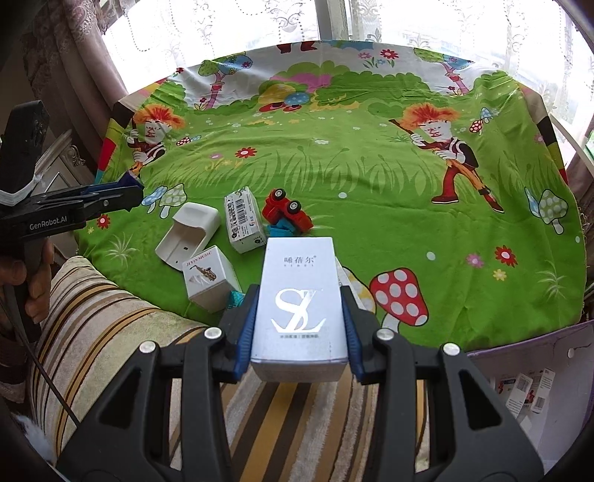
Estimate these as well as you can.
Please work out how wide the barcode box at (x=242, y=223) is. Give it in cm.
3.8 cm
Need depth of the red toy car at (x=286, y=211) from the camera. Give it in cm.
22.6 cm
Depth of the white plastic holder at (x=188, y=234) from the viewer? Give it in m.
0.258 m
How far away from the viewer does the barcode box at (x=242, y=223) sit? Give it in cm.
23.3 cm
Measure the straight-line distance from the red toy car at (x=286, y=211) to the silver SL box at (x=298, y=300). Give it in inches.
5.1 in
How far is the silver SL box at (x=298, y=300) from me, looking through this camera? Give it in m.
0.107 m
